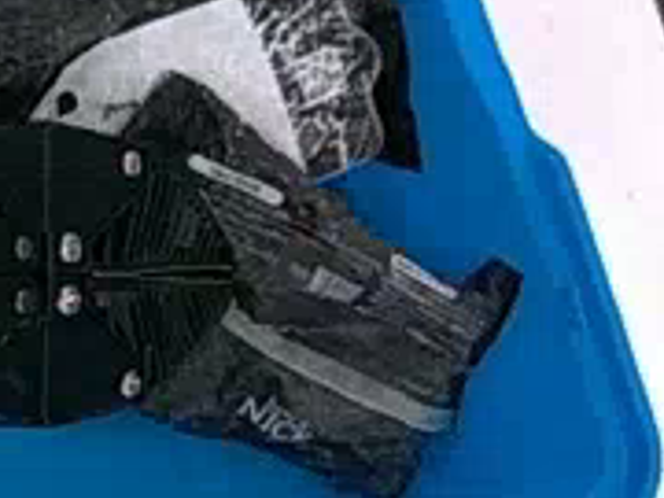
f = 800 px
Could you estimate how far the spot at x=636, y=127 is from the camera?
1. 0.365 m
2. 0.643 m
1
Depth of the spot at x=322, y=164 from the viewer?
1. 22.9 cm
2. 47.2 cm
1
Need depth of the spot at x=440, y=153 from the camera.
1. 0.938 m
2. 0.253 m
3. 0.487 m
2
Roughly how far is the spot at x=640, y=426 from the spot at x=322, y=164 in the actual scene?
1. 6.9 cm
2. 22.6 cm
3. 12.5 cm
3
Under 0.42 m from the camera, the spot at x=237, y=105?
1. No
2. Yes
2
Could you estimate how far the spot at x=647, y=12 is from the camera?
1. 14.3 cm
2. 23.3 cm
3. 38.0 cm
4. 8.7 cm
3
